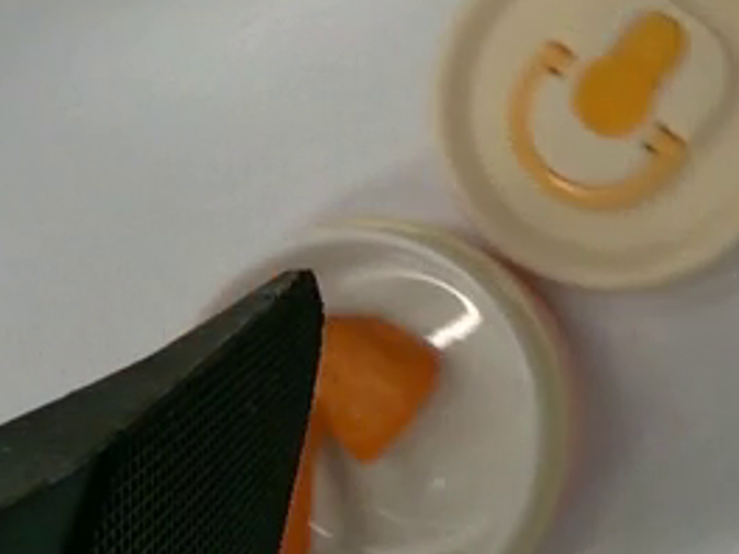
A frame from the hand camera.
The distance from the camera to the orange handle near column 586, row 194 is 32.2cm.
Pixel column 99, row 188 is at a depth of 39.7cm.
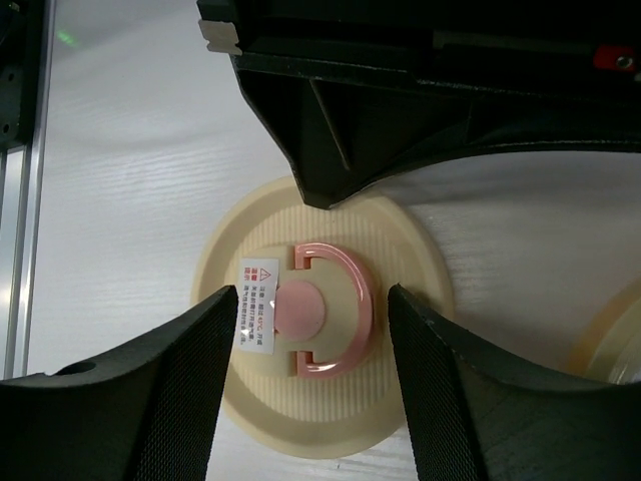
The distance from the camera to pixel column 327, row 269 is 15.3cm.
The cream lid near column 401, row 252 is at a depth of 14.6cm.
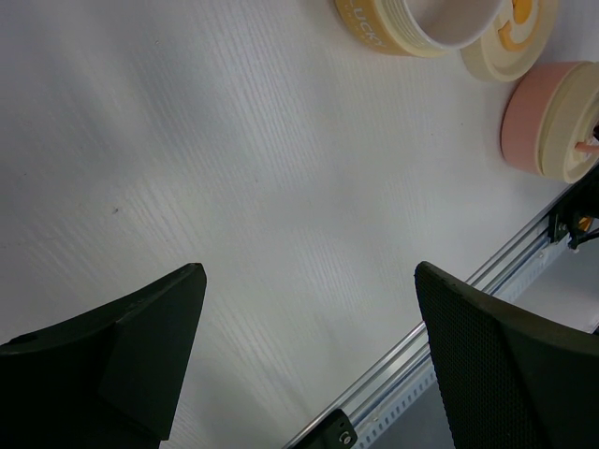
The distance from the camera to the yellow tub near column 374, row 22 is 21.4cm.
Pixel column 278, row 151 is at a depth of 24.6cm.
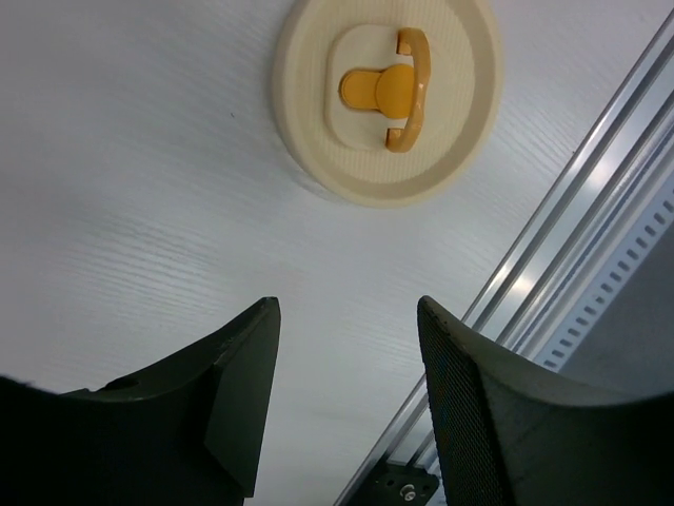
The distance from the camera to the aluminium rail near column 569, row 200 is 28.4cm.
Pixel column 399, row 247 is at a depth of 25.2cm.
